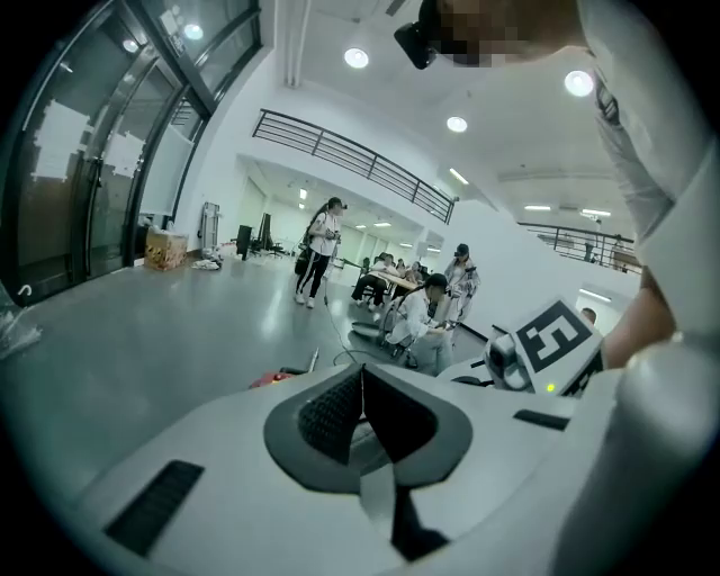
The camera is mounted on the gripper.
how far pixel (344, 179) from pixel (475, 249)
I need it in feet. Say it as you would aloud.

Fourteen feet

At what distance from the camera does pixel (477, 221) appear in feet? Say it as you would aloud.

Fourteen feet

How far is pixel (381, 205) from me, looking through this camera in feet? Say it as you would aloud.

Fifteen feet

